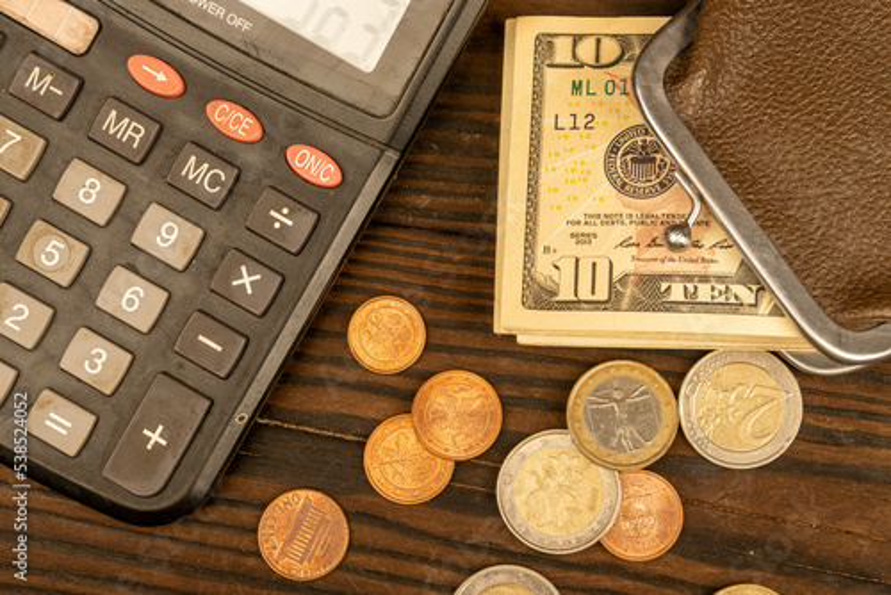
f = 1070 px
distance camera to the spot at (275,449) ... 0.232 m.
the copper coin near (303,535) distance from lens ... 0.230 m.
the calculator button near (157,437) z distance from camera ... 0.206 m.
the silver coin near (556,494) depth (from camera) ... 0.234 m.
